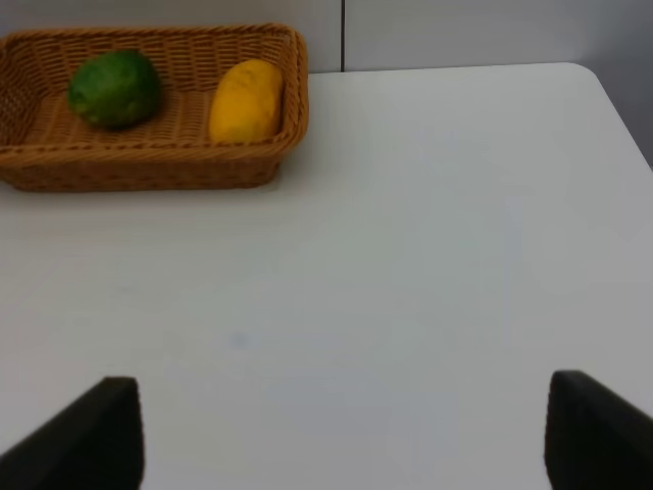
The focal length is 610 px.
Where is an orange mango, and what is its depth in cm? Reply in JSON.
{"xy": [245, 100], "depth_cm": 51.6}
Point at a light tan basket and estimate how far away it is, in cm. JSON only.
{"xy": [154, 170], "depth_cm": 50.2}
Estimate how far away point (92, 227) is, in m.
0.508
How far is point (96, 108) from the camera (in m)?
0.547
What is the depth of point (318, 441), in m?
0.376
